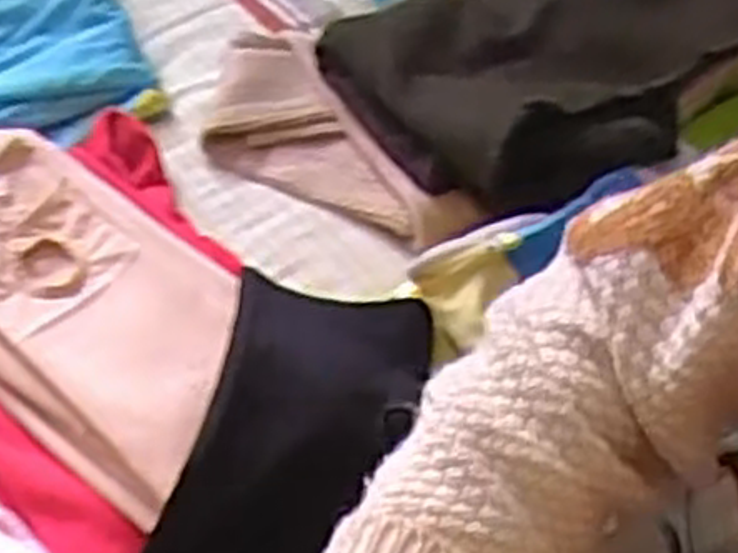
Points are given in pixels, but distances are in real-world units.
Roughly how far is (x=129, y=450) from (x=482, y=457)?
0.272 meters

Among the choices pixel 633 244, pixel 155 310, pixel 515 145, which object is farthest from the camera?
pixel 515 145

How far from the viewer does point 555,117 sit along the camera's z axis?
0.742 metres

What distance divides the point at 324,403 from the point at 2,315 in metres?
0.187

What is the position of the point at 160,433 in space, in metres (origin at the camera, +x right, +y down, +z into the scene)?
(-0.103, 0.078, 0.586)

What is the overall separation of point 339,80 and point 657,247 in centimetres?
44.5

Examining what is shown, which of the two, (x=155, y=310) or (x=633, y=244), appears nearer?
(x=633, y=244)

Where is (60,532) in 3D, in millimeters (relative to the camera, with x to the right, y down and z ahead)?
(-158, 131, 597)

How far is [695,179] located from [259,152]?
0.447m

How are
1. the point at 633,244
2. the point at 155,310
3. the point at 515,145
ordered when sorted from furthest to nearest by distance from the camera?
1. the point at 515,145
2. the point at 155,310
3. the point at 633,244

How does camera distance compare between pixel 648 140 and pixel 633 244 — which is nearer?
pixel 633 244

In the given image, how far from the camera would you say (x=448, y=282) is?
2.178 ft

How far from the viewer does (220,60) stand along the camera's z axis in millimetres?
846

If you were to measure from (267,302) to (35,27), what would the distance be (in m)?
0.304

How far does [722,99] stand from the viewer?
81.3 centimetres

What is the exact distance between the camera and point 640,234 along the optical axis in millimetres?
376

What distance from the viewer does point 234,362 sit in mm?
587

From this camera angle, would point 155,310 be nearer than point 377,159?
Yes

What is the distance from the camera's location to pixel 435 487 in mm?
367

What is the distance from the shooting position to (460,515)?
14.21 inches

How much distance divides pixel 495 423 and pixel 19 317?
35.7 centimetres

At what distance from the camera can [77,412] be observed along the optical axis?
612 mm

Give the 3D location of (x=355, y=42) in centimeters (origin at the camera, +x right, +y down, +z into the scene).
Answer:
(-1.0, -14.7, 78.8)
